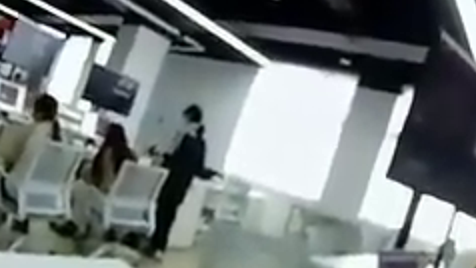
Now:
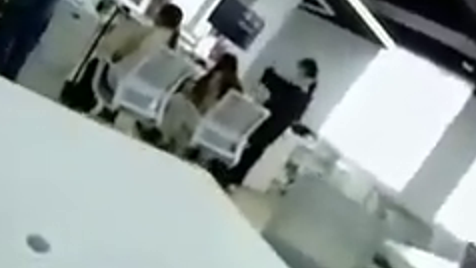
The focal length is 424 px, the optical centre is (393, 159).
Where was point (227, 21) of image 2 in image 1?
[102, 93]
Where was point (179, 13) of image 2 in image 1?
[53, 101]
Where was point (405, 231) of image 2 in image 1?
[331, 240]
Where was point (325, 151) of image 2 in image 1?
[235, 186]
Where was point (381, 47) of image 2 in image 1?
[257, 67]
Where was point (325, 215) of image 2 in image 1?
[249, 255]
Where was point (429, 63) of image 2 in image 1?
[308, 68]
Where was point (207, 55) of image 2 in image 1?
[93, 131]
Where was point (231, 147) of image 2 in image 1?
[143, 215]
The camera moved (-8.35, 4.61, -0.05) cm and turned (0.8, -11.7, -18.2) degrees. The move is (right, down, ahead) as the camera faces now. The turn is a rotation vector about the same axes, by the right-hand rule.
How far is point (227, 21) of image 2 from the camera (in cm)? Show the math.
Match in image 1: (102, 93)
Lens distortion: too large to triangulate
Estimated depth ≈ 336.0 cm
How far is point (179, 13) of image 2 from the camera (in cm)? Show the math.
Match in image 1: (53, 101)
Lens distortion: too large to triangulate
Estimated depth ≈ 257.4 cm
